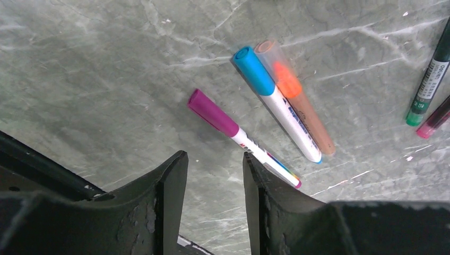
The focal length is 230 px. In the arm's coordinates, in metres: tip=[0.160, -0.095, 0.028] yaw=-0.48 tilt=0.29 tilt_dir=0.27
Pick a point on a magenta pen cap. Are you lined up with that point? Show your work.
Magenta pen cap: at (200, 103)
Where the gripper would land: (209, 133)
Error right in the image ≈ -0.005 m
Error up in the image ≈ 0.031 m
Image right, in the arm's axes = (cos(yaw), sin(yaw)) = (cos(-0.48), sin(-0.48)) = (0.887, -0.462)
Image up, in the arm's axes = (-sin(yaw), cos(yaw)) = (0.462, 0.887)
Move = error right × image right + error up × image up = -0.005 × (0.887, -0.462) + 0.031 × (0.462, 0.887) = (0.010, 0.030) m
Goal = tip + move = (0.160, -0.095) + (0.010, 0.030) = (0.170, -0.065) m
Length of the move = √(0.010² + 0.030²) = 0.032 m
Lined up (within 0.02 m)? 0.032 ≥ 0.02, so no
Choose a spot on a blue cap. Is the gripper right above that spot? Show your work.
Blue cap: at (247, 62)
Where the gripper would land: (209, 133)
Error right in the image ≈ 0.021 m
Error up in the image ≈ 0.057 m
Image right, in the arm's axes = (cos(yaw), sin(yaw)) = (cos(-0.48), sin(-0.48)) = (0.887, -0.462)
Image up, in the arm's axes = (-sin(yaw), cos(yaw)) = (0.462, 0.887)
Move = error right × image right + error up × image up = 0.021 × (0.887, -0.462) + 0.057 × (0.462, 0.887) = (0.045, 0.041) m
Goal = tip + move = (0.160, -0.095) + (0.045, 0.041) = (0.205, -0.054) m
Length of the move = √(0.045² + 0.041²) = 0.061 m
Lined up (within 0.02 m)? 0.061 ≥ 0.02, so no
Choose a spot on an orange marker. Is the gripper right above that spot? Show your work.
Orange marker: at (267, 50)
Where the gripper would land: (209, 133)
Error right in the image ≈ 0.031 m
Error up in the image ≈ 0.064 m
Image right, in the arm's axes = (cos(yaw), sin(yaw)) = (cos(-0.48), sin(-0.48)) = (0.887, -0.462)
Image up, in the arm's axes = (-sin(yaw), cos(yaw)) = (0.462, 0.887)
Move = error right × image right + error up × image up = 0.031 × (0.887, -0.462) + 0.064 × (0.462, 0.887) = (0.057, 0.042) m
Goal = tip + move = (0.160, -0.095) + (0.057, 0.042) = (0.217, -0.053) m
Length of the move = √(0.057² + 0.042²) = 0.071 m
Lined up (within 0.02 m)? 0.071 ≥ 0.02, so no
